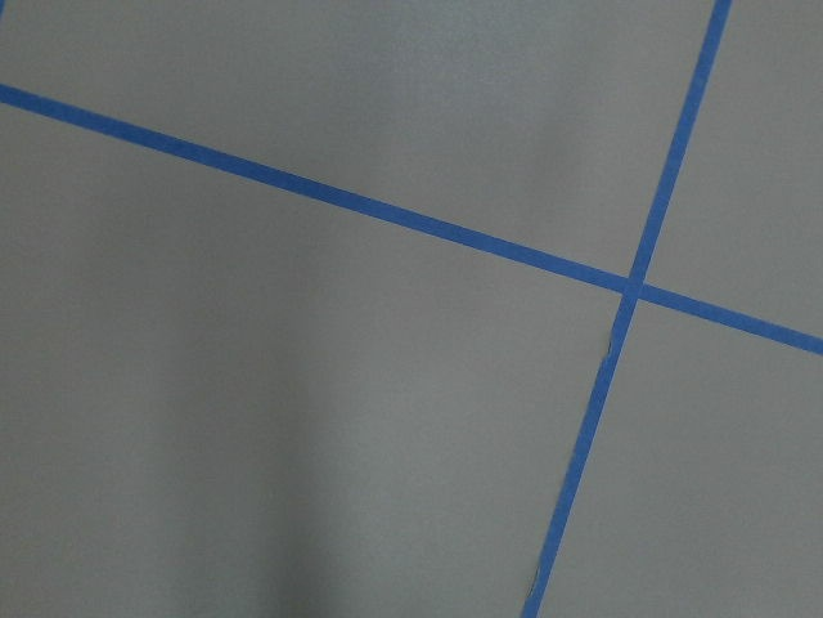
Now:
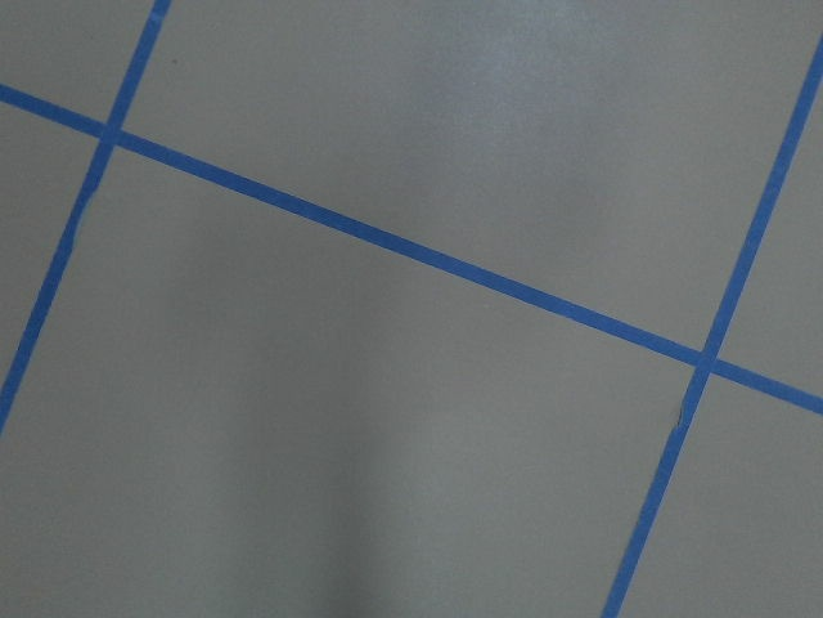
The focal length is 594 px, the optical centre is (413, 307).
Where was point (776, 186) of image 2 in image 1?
[696, 99]
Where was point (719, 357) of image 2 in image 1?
[646, 282]
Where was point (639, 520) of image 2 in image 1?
[574, 454]
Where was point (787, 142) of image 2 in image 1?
[706, 51]
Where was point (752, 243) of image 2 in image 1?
[674, 162]
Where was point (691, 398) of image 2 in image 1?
[619, 326]
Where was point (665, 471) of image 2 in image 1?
[597, 403]
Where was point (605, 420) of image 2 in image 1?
[533, 356]
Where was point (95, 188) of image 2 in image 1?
out of view
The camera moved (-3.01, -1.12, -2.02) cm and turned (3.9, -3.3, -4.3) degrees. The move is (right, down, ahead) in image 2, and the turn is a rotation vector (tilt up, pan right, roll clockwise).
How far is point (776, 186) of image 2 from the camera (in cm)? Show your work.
In image 1: (696, 99)
Lens distortion: small
Without the rotation = (696, 99) rotated by (-3.9, 3.3, 4.3) degrees = (747, 161)
Parallax in x = 747 − 776 = -29 px
Pixels from centre = 747 − 413 = 334 px
Depth = (focal length × move right − pixels from centre × move ahead) / parallax = (594 × (-3.01) − 334 × (-2.02)) / (-29) = (-1787.94 − (-674.68)) / (-29) = -1113.26 / (-29) = 38.4 cm
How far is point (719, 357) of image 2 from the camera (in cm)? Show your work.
In image 1: (646, 282)
Lens distortion: small
Without the rotation = (646, 282) rotated by (-3.9, 3.3, 4.3) degrees = (686, 342)
Parallax in x = 686 − 719 = -33 px
Pixels from centre = 686 − 413 = 273 px
Depth = (focal length × move right − pixels from centre × move ahead) / parallax = (594 × (-3.01) − 273 × (-2.02)) / (-33) = (-1787.94 − (-551.46)) / (-33) = -1236.48 / (-33) = 37.5 cm
